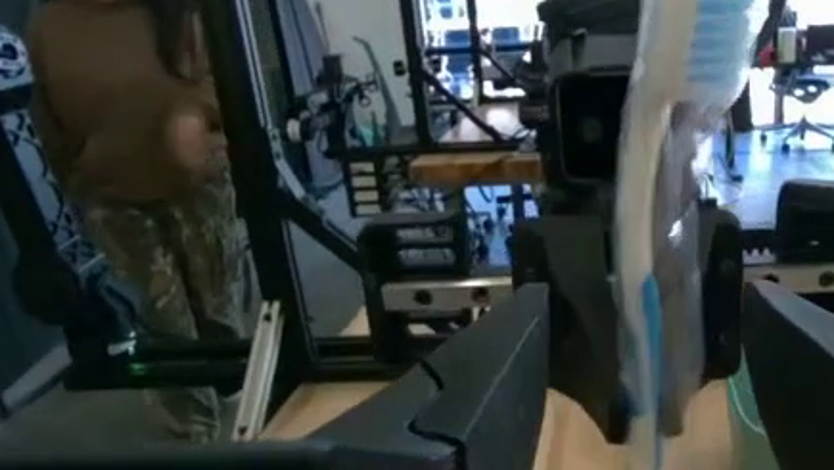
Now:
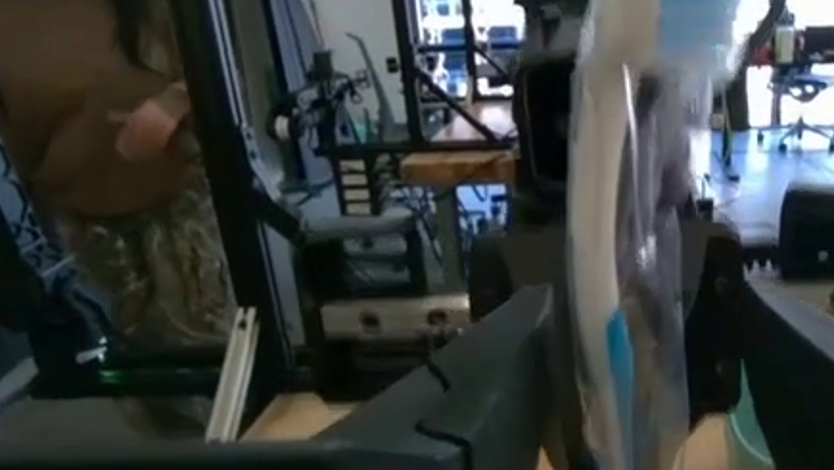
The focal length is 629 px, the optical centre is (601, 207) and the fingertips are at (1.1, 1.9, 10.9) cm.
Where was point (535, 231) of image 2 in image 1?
[567, 219]
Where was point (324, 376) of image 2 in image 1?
[378, 349]
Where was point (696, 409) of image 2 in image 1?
[705, 367]
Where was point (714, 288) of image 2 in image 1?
[720, 270]
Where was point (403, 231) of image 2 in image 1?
[450, 220]
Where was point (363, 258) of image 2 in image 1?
[414, 243]
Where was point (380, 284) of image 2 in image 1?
[427, 268]
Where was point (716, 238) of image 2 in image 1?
[722, 225]
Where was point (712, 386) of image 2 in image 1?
[717, 350]
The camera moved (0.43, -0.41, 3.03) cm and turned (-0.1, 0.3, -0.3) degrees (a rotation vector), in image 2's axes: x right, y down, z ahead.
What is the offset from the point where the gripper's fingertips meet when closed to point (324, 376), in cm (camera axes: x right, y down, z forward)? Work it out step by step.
Same point in image 1: (378, 349)
Lens distortion: small
Corrected for the turn = (378, 349) rotated by (0.1, -0.3, 0.3) degrees = (374, 347)
Parallax in x = 374 - 324 = 50 px
Pixels from centre = 374 - 601 = -227 px
Depth = (focal length * move right - pixels from centre * move ahead) / parallax = (629 * 0.43 - (-227) * 3.03) / 50 = (270.47 - (-687.81)) / 50 = 958.28 / 50 = 19.2 cm
Right of the camera = (x - centre x) * depth / focal length = (324 - 601) * 19.2 / 629 = -8.5 cm
Down from the camera = (y - centre y) * depth / focal length = (376 - 207) * 19.2 / 629 = 5.2 cm
From the fingertips = (right, down, depth) - fingertips = (-8.5, 5.2, 19.2) - (1.1, 1.9, 10.9) = (-9.6, 3.3, 8.3) cm
Would closing now pinch that exact spot? no
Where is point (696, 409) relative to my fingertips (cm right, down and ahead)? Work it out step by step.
Same point in image 1: (705, 367)
Lens distortion: small
Corrected for the turn = (705, 367) rotated by (0.1, -0.3, 0.3) degrees = (701, 366)
Parallax in y = 366 - 409 = -43 px
Pixels from centre = 366 - 207 = 159 px
Depth = (focal length * move down - pixels from centre * move ahead) / parallax = (629 * (-0.41) - 159 * 3.03) / (-43) = (-257.89 - 481.77) / (-43) = -739.66 / (-43) = 17.2 cm
Right of the camera = (x - centre x) * depth / focal length = (696 - 601) * 17.2 / 629 = 2.6 cm
Down from the camera = (y - centre y) * depth / focal length = (409 - 207) * 17.2 / 629 = 5.5 cm
From the fingertips = (right, down, depth) - fingertips = (2.6, 5.5, 17.2) - (1.1, 1.9, 10.9) = (1.5, 3.6, 6.3) cm
Would closing now pinch that exact spot? no
